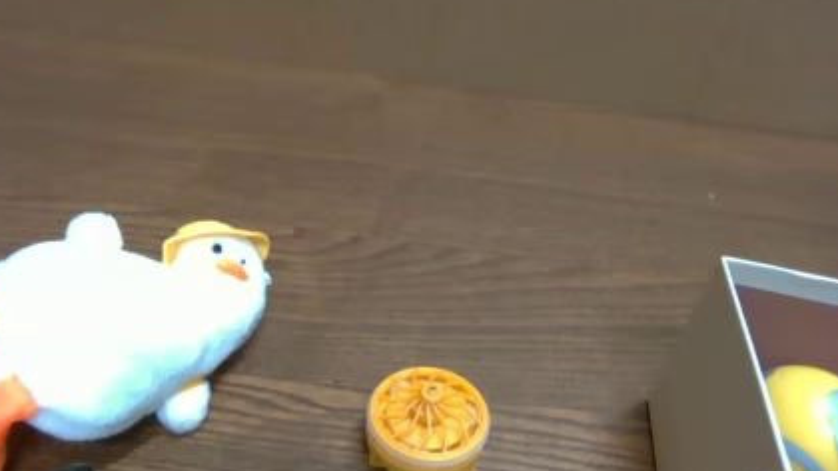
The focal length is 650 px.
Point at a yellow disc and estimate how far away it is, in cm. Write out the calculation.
Position in the image: (427, 408)
Endpoints: (368, 430), (487, 430)
Size in the image = 487 - 368 = 119 px
Actual size ≈ 5.0 cm
Distance = focal length × actual size / size in the image = 650 × 5.0 / 119 = 27.3 cm
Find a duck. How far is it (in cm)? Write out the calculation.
Position in the image: (94, 330)
Endpoints: (46, 243), (111, 435)
Size in the image = √((111 - 46)² + (435 - 243)²) = 203 px
Actual size ≈ 7.9 cm
Distance = focal length × actual size / size in the image = 650 × 7.9 / 203 = 25.3 cm
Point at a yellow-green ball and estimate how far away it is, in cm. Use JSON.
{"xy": [827, 418], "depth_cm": 25.3}
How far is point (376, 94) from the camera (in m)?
0.56
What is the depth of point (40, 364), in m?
0.23
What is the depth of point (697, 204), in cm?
48.6
